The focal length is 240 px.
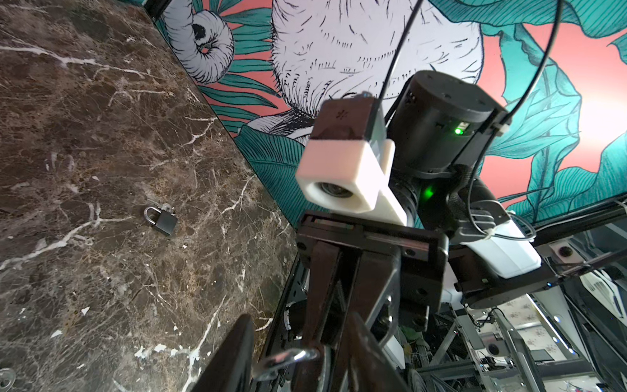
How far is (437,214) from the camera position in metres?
0.239

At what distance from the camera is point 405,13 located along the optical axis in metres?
0.536

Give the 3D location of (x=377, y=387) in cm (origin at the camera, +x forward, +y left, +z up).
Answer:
(6.4, -1.6, -4.5)

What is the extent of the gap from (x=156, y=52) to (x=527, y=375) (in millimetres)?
1043

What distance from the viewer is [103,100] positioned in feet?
1.218

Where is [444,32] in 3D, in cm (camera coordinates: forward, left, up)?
(53.9, -28.3, 33.4)

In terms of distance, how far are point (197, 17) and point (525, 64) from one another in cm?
78.6

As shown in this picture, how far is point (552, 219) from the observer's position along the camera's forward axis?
67.8cm

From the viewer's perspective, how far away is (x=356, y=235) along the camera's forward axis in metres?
0.164

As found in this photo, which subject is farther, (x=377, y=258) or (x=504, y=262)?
(x=504, y=262)

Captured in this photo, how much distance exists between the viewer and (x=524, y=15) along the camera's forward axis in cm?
50.6

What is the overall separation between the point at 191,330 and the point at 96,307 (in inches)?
5.03

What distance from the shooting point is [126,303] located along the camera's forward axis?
295mm

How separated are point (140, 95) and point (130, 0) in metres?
0.313

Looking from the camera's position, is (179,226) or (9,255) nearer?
(9,255)

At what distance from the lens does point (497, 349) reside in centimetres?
73.4

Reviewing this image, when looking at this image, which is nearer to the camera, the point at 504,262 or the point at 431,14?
the point at 504,262
